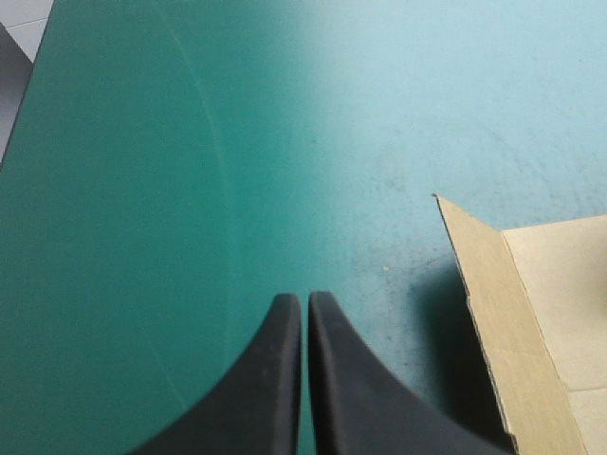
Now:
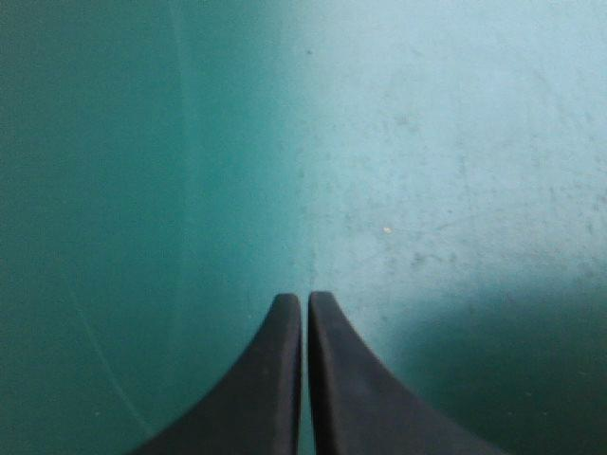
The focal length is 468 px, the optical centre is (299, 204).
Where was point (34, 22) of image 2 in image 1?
[113, 143]
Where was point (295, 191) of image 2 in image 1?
[311, 245]
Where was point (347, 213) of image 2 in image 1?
[353, 258]
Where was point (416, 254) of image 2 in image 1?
[410, 285]
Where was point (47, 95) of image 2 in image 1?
[125, 194]
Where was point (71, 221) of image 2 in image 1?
[146, 284]
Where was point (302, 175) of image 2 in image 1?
[315, 233]
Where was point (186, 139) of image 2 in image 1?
[226, 215]
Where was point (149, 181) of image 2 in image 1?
[201, 249]
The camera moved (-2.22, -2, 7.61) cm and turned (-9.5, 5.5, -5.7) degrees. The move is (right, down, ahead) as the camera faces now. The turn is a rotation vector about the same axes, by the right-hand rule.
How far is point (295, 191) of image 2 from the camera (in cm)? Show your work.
In image 1: (311, 245)
Lens distortion: small
With the camera's turn undone = (311, 245) rotated by (9.5, -5.5, 5.7) degrees = (266, 166)
Disparity in x = 266 - 295 = -29 px
Pixels from centre = 266 - 299 = -33 px
Depth = (focal length · move right - pixels from centre · move ahead) / disparity = (468 · (-2.22) - (-33) · 7.61) / (-29) = (-1038.96 - (-251.13)) / (-29) = -787.83 / (-29) = 27.2 cm
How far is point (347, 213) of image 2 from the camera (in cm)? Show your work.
In image 1: (353, 258)
Lens distortion: small
With the camera's turn undone = (353, 258) rotated by (9.5, -5.5, 5.7) degrees = (306, 183)
Disparity in x = 306 - 347 = -41 px
Pixels from centre = 306 - 299 = 7 px
Depth = (focal length · move right - pixels from centre · move ahead) / disparity = (468 · (-2.22) - 7 · 7.61) / (-41) = (-1038.96 - 53.27) / (-41) = -1092.23 / (-41) = 26.6 cm
